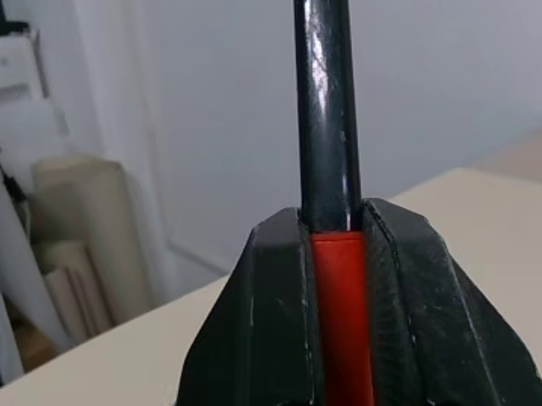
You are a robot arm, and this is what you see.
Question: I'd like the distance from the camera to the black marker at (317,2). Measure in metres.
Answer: Somewhere near 0.098 meters.

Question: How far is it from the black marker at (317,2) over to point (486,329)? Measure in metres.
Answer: 0.059 meters

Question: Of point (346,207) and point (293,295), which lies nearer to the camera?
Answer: Point (293,295) is nearer the lens.

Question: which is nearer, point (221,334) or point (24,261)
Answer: The closer one is point (221,334).

